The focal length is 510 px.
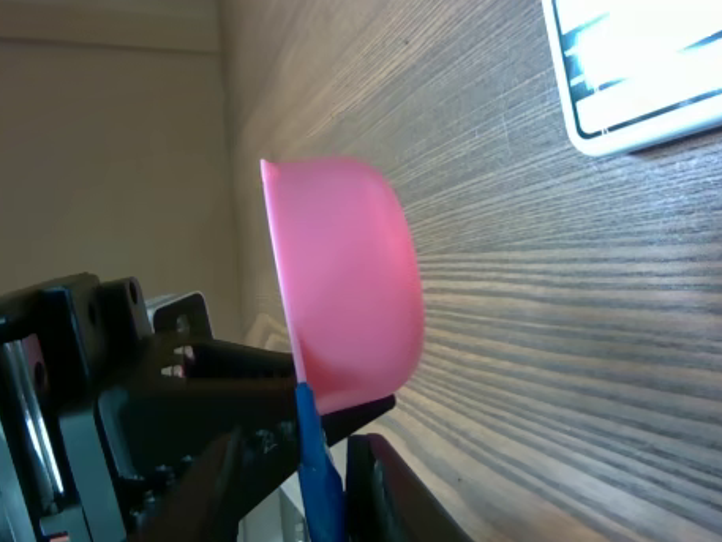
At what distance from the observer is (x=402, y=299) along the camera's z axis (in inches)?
5.05

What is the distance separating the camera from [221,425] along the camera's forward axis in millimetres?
125

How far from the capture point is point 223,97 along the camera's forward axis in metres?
0.815

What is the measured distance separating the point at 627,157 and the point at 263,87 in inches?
20.26

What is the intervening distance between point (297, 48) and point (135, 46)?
0.412m

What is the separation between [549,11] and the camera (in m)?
0.195

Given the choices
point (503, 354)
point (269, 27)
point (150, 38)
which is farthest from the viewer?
point (150, 38)

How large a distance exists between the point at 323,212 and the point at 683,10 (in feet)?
0.396

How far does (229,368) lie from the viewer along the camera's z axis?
0.533 ft

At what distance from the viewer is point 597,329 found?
0.215m

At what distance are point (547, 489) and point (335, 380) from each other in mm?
167

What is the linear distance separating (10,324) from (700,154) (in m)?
0.205

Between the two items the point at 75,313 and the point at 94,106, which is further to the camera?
the point at 94,106

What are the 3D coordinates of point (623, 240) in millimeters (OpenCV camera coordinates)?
(96, -11, 201)

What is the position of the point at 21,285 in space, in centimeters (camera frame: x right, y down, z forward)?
(-50.0, 2.1, 69.9)

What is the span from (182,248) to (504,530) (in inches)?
25.51

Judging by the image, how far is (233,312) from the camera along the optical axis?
82.1cm

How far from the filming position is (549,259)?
23.4 cm

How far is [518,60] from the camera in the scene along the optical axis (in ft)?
0.789

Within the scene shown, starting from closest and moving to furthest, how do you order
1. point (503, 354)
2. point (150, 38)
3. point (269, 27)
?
1. point (503, 354)
2. point (269, 27)
3. point (150, 38)

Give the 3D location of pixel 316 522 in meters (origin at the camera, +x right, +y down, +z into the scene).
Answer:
(-0.007, 0.040, 0.081)

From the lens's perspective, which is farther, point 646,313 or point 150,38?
point 150,38

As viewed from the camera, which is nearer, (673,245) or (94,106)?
(673,245)
